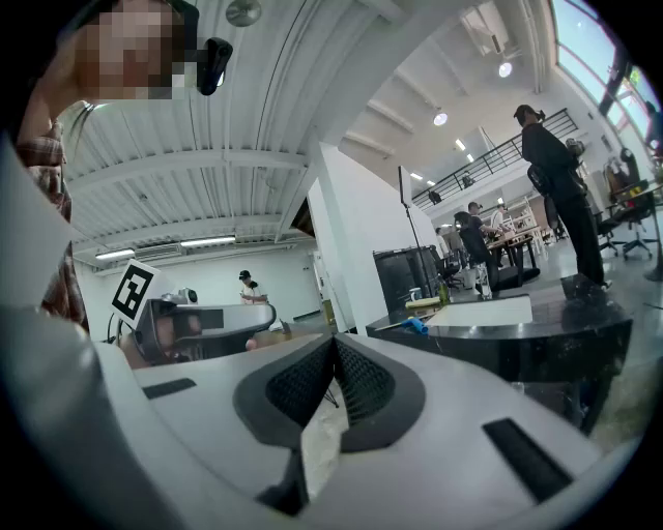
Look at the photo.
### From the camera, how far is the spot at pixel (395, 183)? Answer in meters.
Its depth is about 6.57 m.

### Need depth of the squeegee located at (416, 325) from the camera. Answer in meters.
0.57 m, roughly.

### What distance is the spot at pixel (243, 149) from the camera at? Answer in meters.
Its depth is about 1.59 m.

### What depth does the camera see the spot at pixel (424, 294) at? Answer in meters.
Depth: 2.12 m.

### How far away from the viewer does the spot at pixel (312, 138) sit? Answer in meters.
1.65 m from the camera.

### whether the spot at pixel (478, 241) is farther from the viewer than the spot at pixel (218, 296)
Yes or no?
No.

